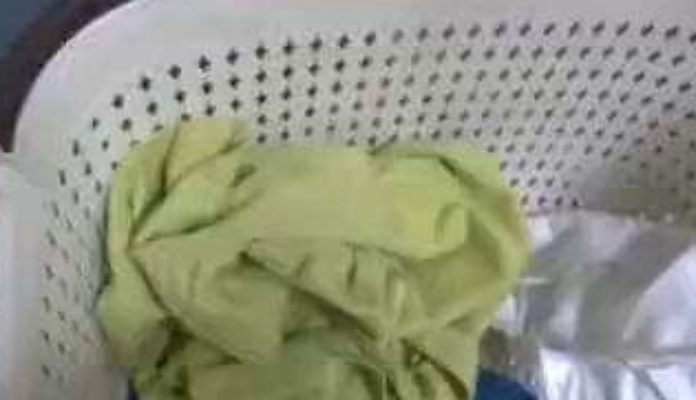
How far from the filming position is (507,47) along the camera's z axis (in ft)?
1.12

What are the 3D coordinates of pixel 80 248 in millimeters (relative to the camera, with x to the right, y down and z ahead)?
(-109, 20, 299)

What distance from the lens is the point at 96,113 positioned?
0.29 m

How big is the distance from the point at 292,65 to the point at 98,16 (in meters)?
0.09

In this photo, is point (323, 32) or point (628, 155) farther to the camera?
point (628, 155)

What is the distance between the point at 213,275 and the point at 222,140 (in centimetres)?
6.4

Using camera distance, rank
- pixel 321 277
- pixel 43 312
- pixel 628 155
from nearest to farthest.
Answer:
pixel 43 312, pixel 321 277, pixel 628 155

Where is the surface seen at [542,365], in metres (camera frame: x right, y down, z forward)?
(0.098, 0.083, 0.359)

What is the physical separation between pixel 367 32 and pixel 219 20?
6.4 cm

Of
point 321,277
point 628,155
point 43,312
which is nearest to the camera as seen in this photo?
point 43,312

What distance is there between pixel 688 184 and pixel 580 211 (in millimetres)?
61

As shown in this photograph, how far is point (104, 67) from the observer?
28.1cm

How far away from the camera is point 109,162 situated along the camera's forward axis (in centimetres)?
31.4

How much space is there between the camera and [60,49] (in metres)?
0.26

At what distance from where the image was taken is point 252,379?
0.31 m

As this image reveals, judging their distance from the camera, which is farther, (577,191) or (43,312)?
(577,191)

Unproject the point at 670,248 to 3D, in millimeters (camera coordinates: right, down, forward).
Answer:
(164, 25, 366)

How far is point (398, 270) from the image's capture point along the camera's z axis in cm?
35.5

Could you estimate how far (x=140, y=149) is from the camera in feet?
1.06

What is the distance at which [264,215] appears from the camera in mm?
310

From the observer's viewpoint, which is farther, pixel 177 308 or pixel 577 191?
pixel 577 191

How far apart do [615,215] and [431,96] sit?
0.462 feet

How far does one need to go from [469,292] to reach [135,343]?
0.528 feet
